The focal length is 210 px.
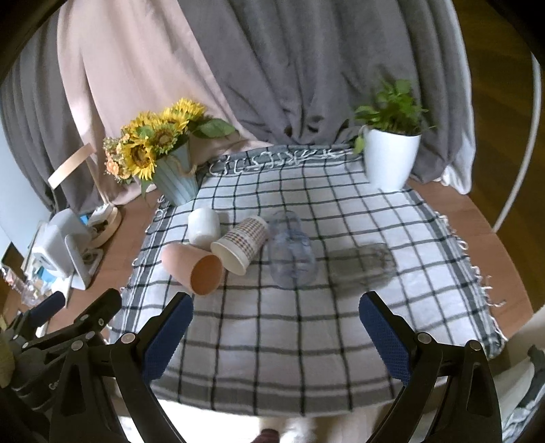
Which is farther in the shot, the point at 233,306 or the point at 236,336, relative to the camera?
the point at 233,306

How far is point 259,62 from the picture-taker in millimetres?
379

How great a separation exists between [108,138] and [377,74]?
2.142ft

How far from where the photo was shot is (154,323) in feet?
0.254

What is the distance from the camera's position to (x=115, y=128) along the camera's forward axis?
433 millimetres

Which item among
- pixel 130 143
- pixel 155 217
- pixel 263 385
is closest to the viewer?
pixel 263 385

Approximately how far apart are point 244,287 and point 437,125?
556mm

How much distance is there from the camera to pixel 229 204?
0.496 m

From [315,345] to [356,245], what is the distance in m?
0.191

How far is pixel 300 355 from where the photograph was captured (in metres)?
0.244

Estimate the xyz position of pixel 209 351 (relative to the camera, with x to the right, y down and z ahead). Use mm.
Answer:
(-97, 171, 262)

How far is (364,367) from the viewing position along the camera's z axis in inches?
8.46

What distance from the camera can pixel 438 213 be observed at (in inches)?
14.44

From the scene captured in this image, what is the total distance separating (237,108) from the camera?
1.762 ft

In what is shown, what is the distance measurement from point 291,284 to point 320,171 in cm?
35.3

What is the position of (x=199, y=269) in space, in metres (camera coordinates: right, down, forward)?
(-0.130, 0.060, 0.338)

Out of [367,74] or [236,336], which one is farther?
[367,74]

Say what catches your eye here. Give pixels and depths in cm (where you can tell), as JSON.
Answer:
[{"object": "white cup", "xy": [203, 227], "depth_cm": 37.1}, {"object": "sunflower vase", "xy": [175, 179], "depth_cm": 47.1}, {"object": "white potted plant", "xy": [390, 160], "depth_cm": 38.4}, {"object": "patterned paper cup", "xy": [244, 249], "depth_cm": 32.1}, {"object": "clear cup", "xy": [291, 256]}, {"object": "pink cup", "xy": [192, 268]}]
